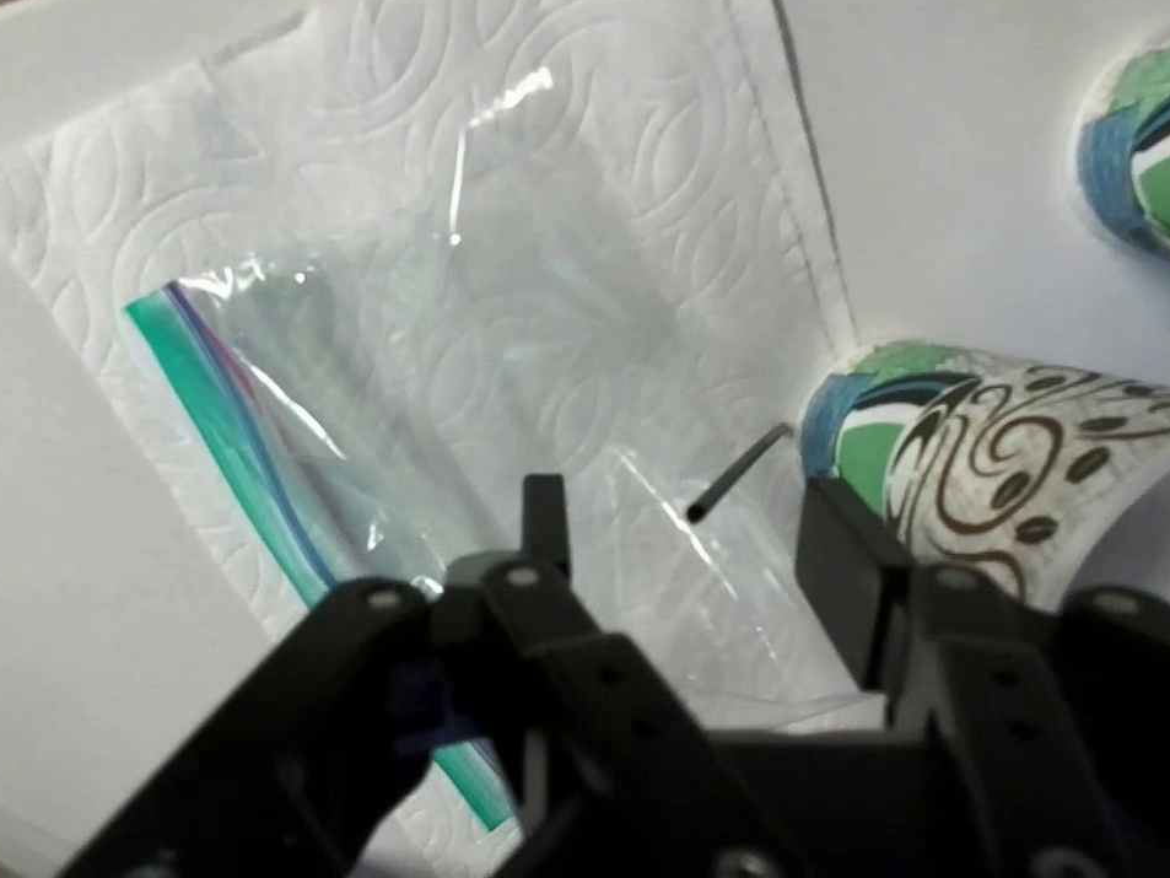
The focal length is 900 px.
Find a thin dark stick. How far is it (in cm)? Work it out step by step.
Position in the image: (777, 434)
Endpoints: (687, 520), (786, 423)
Span in pixels = √((786 − 687)² + (520 − 423)²) = 139 px
Actual span ≈ 4.0 cm
Distance from the camera = focal length × actual span / span in pixels = 900 × 4.0 / 139 = 25.9 cm
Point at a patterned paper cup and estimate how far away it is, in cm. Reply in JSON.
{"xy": [1001, 452], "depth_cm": 18.1}
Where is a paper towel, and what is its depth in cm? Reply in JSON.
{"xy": [286, 139], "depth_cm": 20.8}
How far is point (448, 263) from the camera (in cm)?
22.5
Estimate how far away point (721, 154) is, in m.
0.23
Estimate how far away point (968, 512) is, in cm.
18.0
